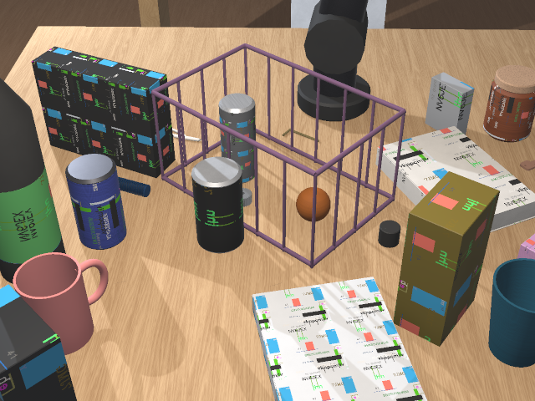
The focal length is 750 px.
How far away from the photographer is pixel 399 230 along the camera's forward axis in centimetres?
102.1

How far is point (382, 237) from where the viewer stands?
1026 mm

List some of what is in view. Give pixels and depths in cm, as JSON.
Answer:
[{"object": "mug", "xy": [65, 304], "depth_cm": 84.4}]

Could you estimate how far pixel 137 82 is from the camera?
3.555ft

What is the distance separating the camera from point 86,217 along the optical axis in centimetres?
99.3

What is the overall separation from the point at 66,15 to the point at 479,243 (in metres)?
2.82

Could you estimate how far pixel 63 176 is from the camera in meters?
1.17

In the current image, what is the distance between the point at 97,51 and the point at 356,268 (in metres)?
0.78

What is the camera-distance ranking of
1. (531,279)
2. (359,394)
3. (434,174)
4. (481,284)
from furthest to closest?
(434,174), (481,284), (531,279), (359,394)

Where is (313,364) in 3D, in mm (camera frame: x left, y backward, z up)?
(-52, -843, -186)

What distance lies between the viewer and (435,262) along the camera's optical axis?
2.711 ft

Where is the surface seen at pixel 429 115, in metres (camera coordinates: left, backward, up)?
(-0.274, -1.263, 0.144)

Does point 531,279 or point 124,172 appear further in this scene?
point 124,172

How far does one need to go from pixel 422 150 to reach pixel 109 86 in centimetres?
48.6

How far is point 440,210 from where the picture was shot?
2.676ft

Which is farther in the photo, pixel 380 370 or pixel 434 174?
pixel 434 174

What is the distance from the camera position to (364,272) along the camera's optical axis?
3.264 ft

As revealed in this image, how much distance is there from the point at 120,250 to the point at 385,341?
0.39 meters
